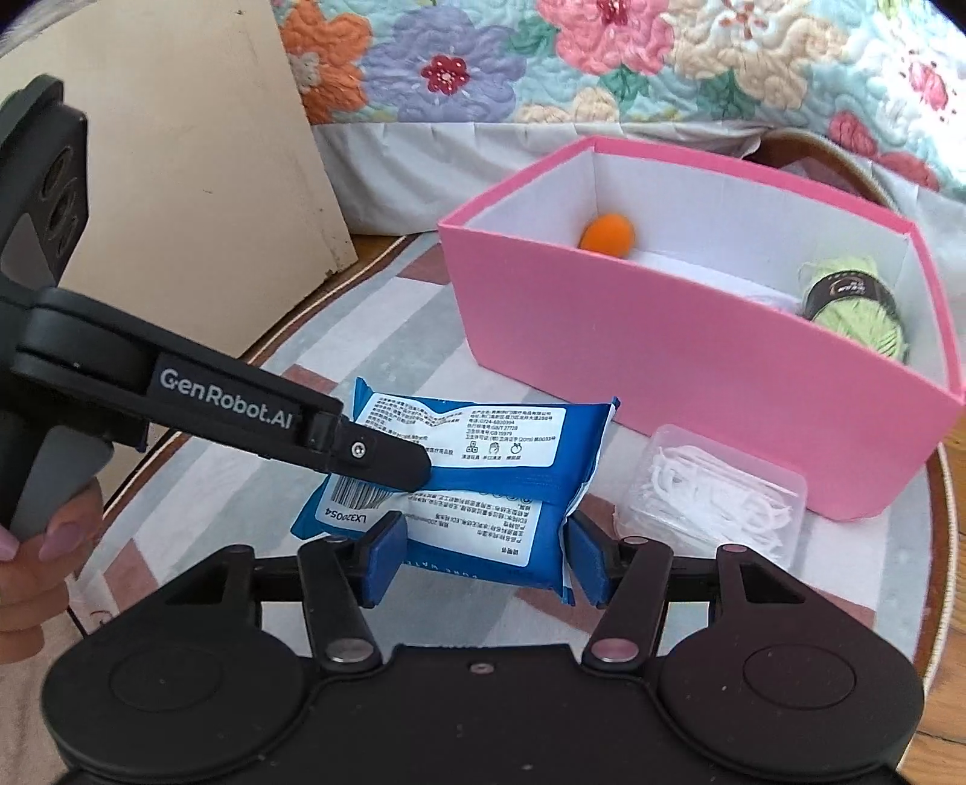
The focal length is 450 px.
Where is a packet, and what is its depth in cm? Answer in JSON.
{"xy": [511, 467], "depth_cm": 14.5}
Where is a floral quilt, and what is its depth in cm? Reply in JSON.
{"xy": [706, 75], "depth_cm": 25.5}
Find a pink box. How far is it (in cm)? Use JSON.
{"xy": [669, 331], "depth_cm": 18.8}
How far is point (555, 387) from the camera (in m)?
0.28
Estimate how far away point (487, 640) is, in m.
0.20
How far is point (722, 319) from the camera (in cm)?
16.4
